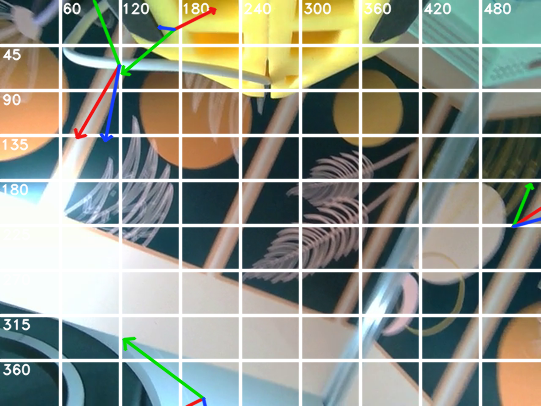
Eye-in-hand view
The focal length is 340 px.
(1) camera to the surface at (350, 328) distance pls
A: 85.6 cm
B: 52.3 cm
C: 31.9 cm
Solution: A
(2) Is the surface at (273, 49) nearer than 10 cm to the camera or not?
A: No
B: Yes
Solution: B
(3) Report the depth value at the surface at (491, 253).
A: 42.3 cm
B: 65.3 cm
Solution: B
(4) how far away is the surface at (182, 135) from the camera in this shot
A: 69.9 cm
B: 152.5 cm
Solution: A
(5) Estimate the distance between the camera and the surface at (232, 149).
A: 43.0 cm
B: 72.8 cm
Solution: B
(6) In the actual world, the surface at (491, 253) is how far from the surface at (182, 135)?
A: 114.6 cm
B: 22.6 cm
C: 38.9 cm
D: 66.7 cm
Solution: D
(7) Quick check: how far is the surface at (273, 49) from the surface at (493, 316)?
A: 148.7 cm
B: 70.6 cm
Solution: B
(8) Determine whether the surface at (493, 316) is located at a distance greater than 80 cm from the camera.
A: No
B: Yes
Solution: A
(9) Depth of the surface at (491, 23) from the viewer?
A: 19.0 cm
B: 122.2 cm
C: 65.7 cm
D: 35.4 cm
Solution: C
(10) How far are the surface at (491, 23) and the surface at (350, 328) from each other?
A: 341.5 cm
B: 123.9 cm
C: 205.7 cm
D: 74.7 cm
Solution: D
